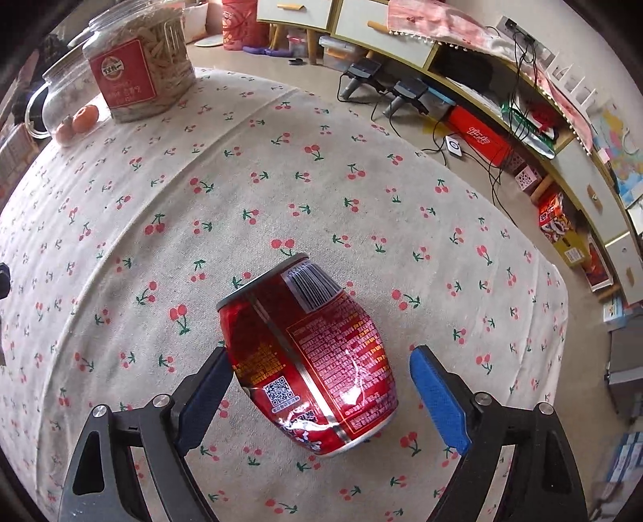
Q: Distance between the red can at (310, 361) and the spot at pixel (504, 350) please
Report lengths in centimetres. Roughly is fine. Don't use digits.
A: Sixteen centimetres
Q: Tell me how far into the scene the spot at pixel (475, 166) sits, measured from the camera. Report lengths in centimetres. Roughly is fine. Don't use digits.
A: Seventy centimetres
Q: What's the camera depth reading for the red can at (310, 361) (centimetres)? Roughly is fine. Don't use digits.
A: Nine centimetres
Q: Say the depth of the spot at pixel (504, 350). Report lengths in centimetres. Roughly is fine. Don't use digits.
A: Fifteen centimetres
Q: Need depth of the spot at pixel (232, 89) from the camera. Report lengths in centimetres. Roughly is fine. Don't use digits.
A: Eighteen centimetres
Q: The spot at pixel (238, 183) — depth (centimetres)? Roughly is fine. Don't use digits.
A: Fifteen centimetres
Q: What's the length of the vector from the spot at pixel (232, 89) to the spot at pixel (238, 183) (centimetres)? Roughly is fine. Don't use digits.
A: Fourteen centimetres
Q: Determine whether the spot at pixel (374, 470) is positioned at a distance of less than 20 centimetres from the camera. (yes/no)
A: Yes
